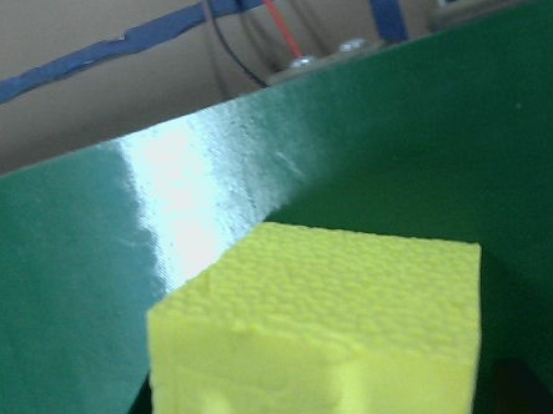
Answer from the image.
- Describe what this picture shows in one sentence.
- A yellow block sits close to the camera on a shiny green surface, with blue tape and a couple of wires beyond its far edge.
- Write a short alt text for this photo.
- Close-up of a block on a tabletop
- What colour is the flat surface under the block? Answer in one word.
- Green
- Can you tell how far the block located at (x=320, y=347) is from the camera? Answer in m. Format: JSON
- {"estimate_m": 0.107}
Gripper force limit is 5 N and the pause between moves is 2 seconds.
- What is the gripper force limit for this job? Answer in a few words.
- 5 N
- Estimate depth: the spot at pixel (x=373, y=79). Answer in m. Format: JSON
- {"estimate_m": 0.139}
